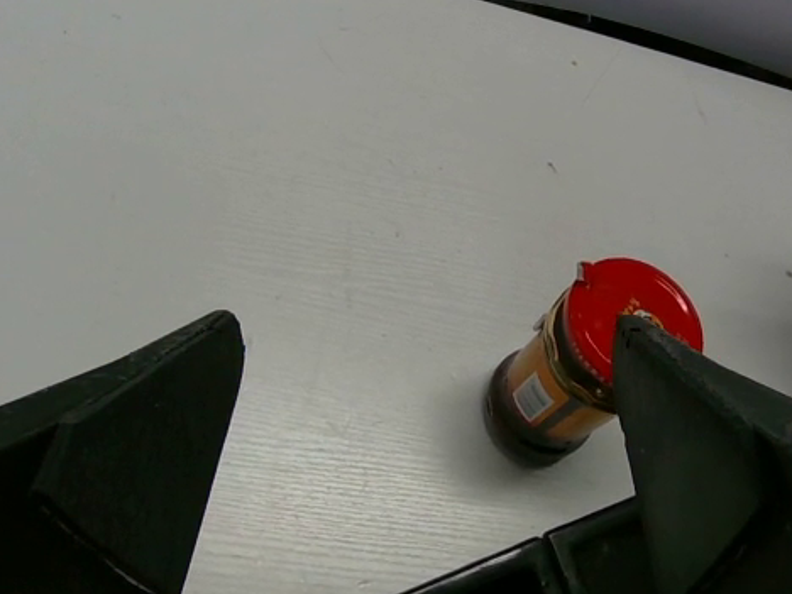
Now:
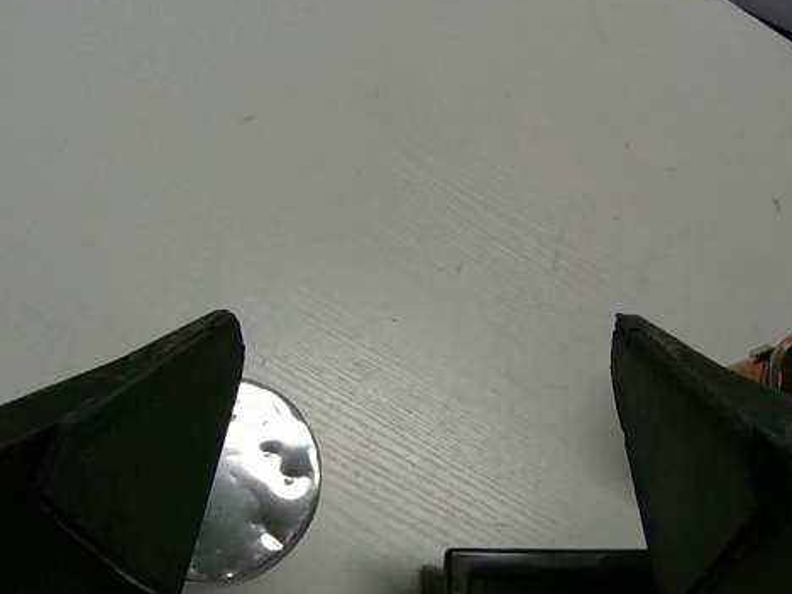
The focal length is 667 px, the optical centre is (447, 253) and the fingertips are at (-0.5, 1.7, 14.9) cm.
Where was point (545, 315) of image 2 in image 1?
[352, 355]
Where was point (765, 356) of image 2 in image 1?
[542, 326]
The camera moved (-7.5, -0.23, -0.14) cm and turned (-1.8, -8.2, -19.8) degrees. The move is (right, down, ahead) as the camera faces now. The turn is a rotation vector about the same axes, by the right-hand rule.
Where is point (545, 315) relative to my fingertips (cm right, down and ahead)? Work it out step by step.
Same point in image 1: (352, 355)
Lens distortion: small
With the camera's turn undone = (352, 355) rotated by (1.8, 8.2, 19.8) degrees = (422, 311)
Parallax in x = 422 − 545 = -123 px
Pixels from centre = 422 − 447 = -25 px
Depth = (focal length × move right − pixels from centre × move ahead) / parallax = (667 × (-7.5) − (-25) × (-0.14)) / (-123) = (-5002.5 − 3.5) / (-123) = -5006 / (-123) = 40.7 cm
Right of the camera = (x − centre x) × depth / focal length = (545 − 447) × 40.7 / 667 = 6.0 cm
Down from the camera = (y − centre y) × depth / focal length = (315 − 253) × 40.7 / 667 = 3.8 cm
From the fingertips = (right, down, depth) − fingertips = (6.0, 3.8, 40.7) − (-0.5, 1.7, 14.9) = (6.5, 2.1, 25.8) cm
Between the fingers? no
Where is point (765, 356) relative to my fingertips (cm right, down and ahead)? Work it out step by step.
Same point in image 1: (542, 326)
Lens distortion: small
With the camera's turn undone = (542, 326) rotated by (1.8, 8.2, 19.8) degrees = (612, 352)
Parallax in x = 612 − 765 = -153 px
Pixels from centre = 612 − 447 = 165 px
Depth = (focal length × move right − pixels from centre × move ahead) / parallax = (667 × (-7.5) − 165 × (-0.14)) / (-153) = (-5002.5 − (-23.1)) / (-153) = -4979.4 / (-153) = 32.5 cm
Right of the camera ≈ 15.7 cm
Down from the camera ≈ 5.1 cm
From the fingertips = (right, down, depth) − fingertips = (15.7, 5.1, 32.5) − (-0.5, 1.7, 14.9) = (16.2, 3.4, 17.6) cm
Between the fingers? no
